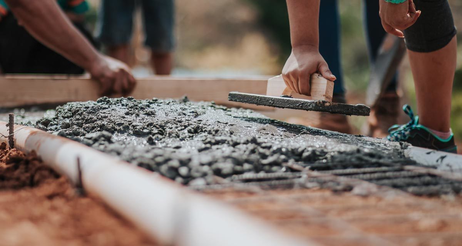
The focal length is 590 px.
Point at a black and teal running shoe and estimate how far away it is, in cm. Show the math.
Pixel: (420, 135)
Endpoints: (393, 125), (457, 149)
Size in the image = sqrt((457 - 393)^2 + (149 - 125)^2) = 68 px
Physical size ≈ 21.0 cm
Depth = focal length * physical size / size in the image = 590 * 21.0 / 68 = 182.2 cm
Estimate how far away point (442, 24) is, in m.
1.82
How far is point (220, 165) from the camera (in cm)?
134.9
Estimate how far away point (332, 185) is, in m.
1.29
